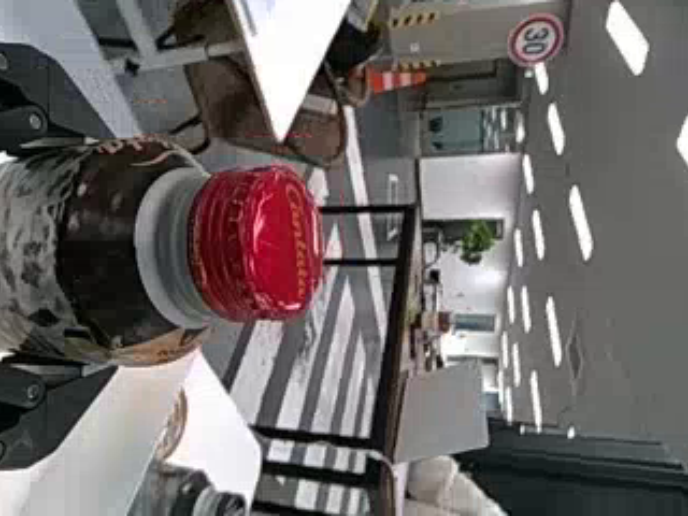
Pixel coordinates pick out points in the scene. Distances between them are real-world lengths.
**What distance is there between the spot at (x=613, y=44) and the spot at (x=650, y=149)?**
approx. 175 cm

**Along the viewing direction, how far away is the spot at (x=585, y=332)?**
approx. 621 cm

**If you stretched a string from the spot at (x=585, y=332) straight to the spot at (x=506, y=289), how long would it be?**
approx. 431 cm

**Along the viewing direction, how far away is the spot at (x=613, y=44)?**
approx. 530 cm

